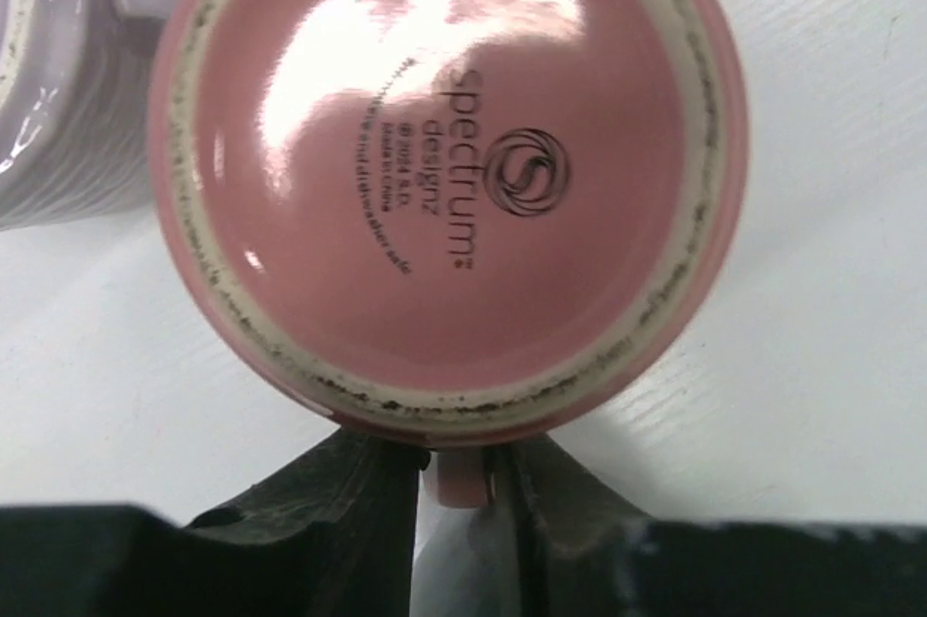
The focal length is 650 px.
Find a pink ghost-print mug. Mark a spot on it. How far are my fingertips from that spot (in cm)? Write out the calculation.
Where the fingertips would meet: pixel (455, 394), depth: about 14.9 cm
Pink ghost-print mug: pixel (447, 129), depth: about 8.6 cm
Ahead = object depth - fingertip depth = 8.6 - 14.9 = -6.3 cm
Right of the fingertips: about 0.1 cm
Down from the fingertips: about -4.2 cm
Distance = sqrt(ahead^2 + right^2 + down^2) = sqrt((-6.3)^2 + 0.1^2 + (-4.2)^2) = 7.6 cm
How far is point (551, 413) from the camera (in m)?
0.092
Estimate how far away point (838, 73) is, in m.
0.192
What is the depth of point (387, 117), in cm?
8.6
